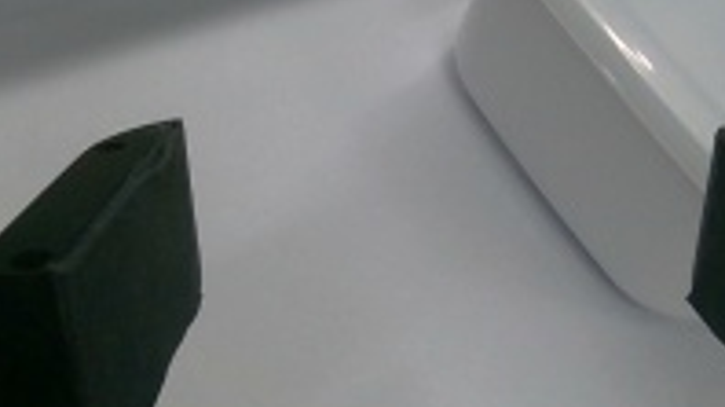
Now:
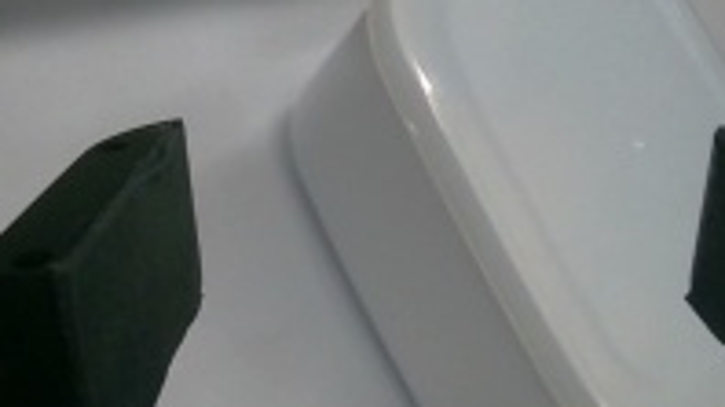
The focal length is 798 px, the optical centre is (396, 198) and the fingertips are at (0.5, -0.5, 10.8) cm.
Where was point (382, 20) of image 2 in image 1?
out of view
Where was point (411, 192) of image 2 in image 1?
[565, 72]
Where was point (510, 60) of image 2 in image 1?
out of view
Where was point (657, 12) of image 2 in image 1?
out of view
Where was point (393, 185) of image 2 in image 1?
[549, 72]
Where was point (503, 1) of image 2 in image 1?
out of view
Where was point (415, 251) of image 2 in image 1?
[577, 127]
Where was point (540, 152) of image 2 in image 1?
[674, 14]
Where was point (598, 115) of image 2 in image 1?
out of view
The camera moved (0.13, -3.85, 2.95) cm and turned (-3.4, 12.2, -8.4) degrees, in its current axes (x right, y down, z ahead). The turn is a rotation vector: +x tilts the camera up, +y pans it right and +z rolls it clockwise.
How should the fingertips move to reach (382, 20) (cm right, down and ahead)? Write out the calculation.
Match in image 1: out of view, so can't triangulate
Depth by eye ~ 16.4 cm
Right of the camera = (x - centre x) * depth / focal length = (382 - 396) * 16.4 / 798 = -0.3 cm
Down from the camera = (y - centre y) * depth / focal length = (20 - 198) * 16.4 / 798 = -3.7 cm
Offset = (right, down, depth) - fingertips = (-0.3, -3.7, 16.4) - (0.5, -0.5, 10.8) = (-0.8, -3.2, 5.6) cm
Between the fingers? no
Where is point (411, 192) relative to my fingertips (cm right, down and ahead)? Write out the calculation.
Match in image 1: (565, 72)
Lens distortion: small
Without the rotation = (565, 72) rotated by (3.4, -12.2, 8.4) degrees = (414, 40)
Disparity in y = 40 - 192 = -152 px
Pixels from centre = 40 - 198 = -158 px
Depth = (focal length * move down - pixels from centre * move ahead) / disparity = (798 * (-3.85) - (-158) * 2.95) / (-152) = (-3072.3 - (-466.1)) / (-152) = -2606.2 / (-152) = 17.1 cm
Right of the camera = (x - centre x) * depth / focal length = (411 - 396) * 17.1 / 798 = 0.3 cm
Down from the camera = (y - centre y) * depth / focal length = (192 - 198) * 17.1 / 798 = -0.1 cm
Offset = (right, down, depth) - fingertips = (0.3, -0.1, 17.1) - (0.5, -0.5, 10.8) = (-0.2, 0.4, 6.3) cm
Between the fingers? no
